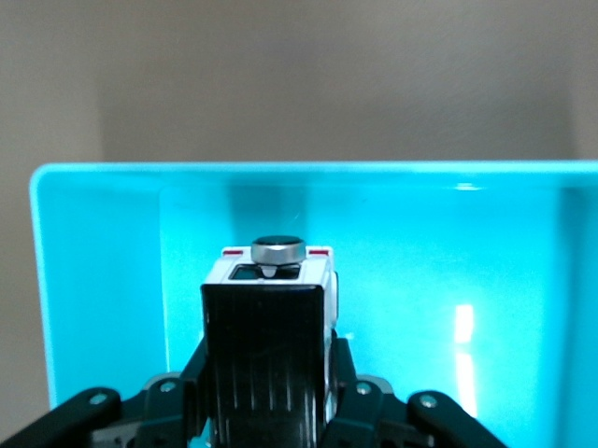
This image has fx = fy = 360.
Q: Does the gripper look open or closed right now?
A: It looks mostly closed
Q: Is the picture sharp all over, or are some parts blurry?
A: Slightly soft, with a blurry background
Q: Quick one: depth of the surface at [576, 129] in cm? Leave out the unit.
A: 22.4
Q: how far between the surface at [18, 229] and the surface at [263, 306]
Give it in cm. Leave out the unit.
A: 30.2
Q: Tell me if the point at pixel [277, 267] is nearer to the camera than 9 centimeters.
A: no
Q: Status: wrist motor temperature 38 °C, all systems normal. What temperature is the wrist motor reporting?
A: The wrist motor is reporting 38 °C.
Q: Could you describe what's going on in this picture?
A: A bright blue, smooth-walled container fills much of the view against a plain grey-brown background. In front of it is a boxy white and black object with a round silver and black knob on top and small red marks. Black mechanical arms with visible screws reach in from the bottom corners.
